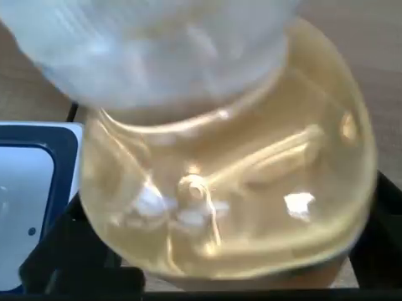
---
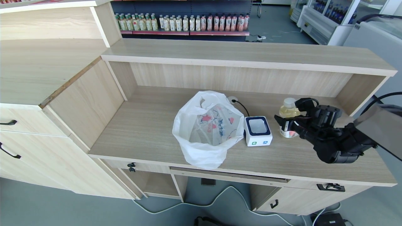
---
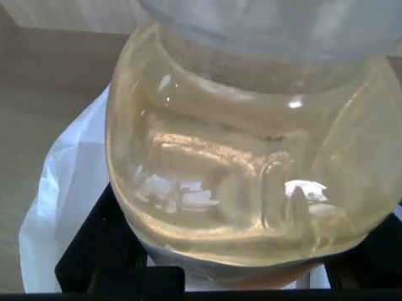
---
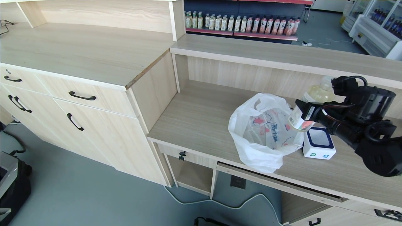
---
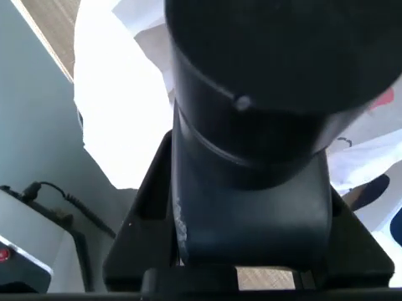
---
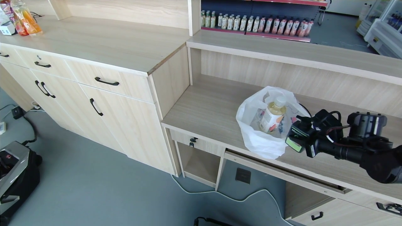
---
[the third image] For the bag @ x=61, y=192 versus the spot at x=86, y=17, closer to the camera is the bag @ x=61, y=192.
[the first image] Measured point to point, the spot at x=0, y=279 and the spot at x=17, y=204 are 3.3 cm apart.
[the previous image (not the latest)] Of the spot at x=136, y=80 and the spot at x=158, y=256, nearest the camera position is the spot at x=158, y=256.
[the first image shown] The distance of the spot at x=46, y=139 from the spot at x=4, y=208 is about 3.7 cm.
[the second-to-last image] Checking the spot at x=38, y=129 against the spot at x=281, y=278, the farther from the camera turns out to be the spot at x=38, y=129.
